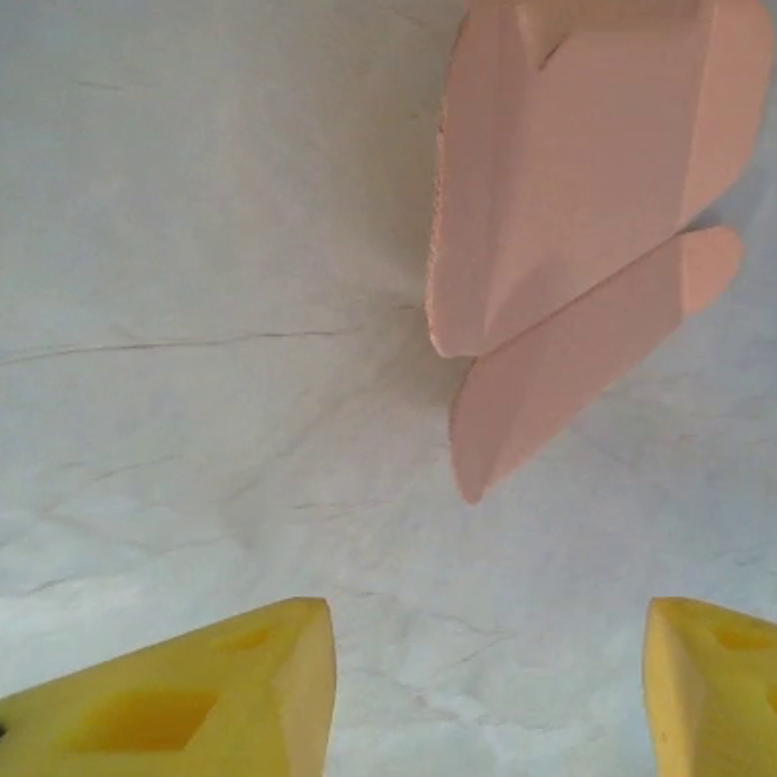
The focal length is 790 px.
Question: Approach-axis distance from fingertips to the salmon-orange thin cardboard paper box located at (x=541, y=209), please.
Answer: 17.9 centimetres more.

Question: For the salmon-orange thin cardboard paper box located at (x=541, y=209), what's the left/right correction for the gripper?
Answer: Approximately 1.8 centimetres right.

